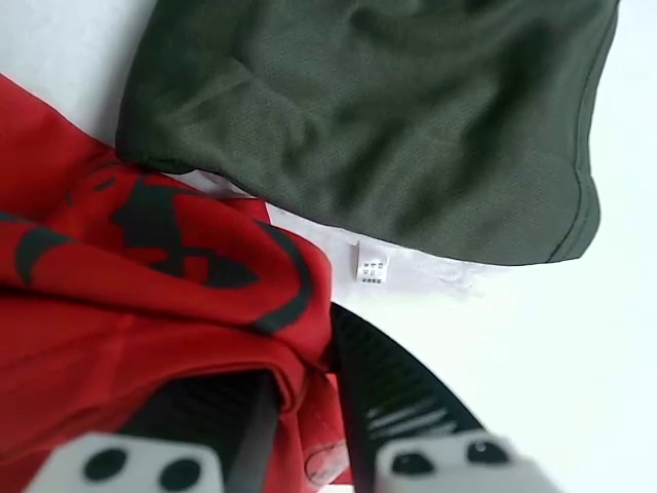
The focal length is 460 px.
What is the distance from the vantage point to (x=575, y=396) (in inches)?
9.05

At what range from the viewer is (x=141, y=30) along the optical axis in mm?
191

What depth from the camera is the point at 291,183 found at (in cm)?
15.9

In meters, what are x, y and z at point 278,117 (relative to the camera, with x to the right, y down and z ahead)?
(-0.015, -0.042, 0.159)

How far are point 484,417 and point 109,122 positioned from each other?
0.678 ft

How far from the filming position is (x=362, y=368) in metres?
0.106

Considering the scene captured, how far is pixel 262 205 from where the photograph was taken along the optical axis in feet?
0.614

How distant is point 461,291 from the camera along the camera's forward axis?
0.713 ft

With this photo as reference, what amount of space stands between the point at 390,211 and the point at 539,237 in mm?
61

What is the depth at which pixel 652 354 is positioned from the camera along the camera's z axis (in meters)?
0.244

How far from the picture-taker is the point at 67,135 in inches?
6.62

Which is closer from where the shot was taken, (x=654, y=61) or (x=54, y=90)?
(x=54, y=90)

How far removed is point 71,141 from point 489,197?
152 mm

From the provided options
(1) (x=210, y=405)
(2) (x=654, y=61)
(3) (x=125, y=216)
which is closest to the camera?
(1) (x=210, y=405)

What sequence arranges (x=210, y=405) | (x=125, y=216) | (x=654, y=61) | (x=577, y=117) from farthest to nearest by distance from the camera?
(x=654, y=61)
(x=577, y=117)
(x=125, y=216)
(x=210, y=405)

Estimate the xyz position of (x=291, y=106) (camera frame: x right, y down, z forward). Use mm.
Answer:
(-11, -46, 162)

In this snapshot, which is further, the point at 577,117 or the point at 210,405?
the point at 577,117

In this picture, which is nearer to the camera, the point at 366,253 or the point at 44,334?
the point at 44,334

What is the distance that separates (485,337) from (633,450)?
10.5 cm

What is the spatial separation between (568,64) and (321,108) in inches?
3.76

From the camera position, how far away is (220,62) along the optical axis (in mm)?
152

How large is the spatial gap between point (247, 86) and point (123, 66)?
0.067m

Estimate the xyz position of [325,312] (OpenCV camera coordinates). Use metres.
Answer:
(0.001, 0.019, 0.123)
